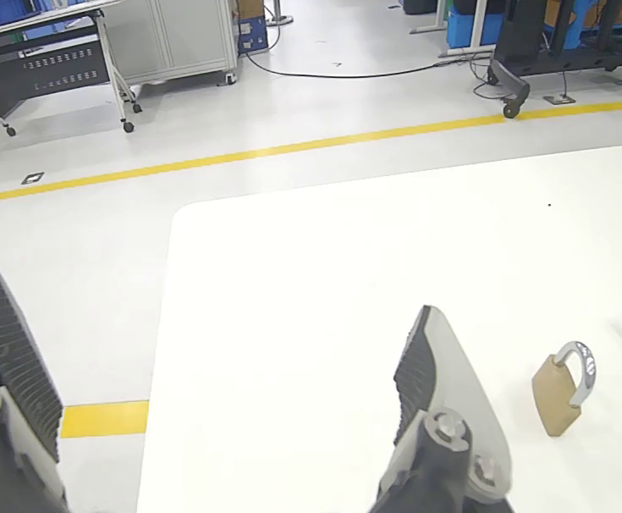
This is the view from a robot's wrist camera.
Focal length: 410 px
Q: Which is more close to camera, point [221, 234] or point [67, 361]?
A: Should be point [221, 234].
Q: Find the distance between point [326, 227] and the camera.
A: The camera is 468 mm from point [326, 227].
Q: Report the depth value at point [223, 308].
A: I'd estimate 377 mm.
Q: distance from camera to point [120, 405]?
A: That's 1047 mm.
Q: How much distance separates the camera from point [422, 10]?
A: Close to 4085 mm.
Q: Depth to point [345, 115], please.
A: It's about 2504 mm away.
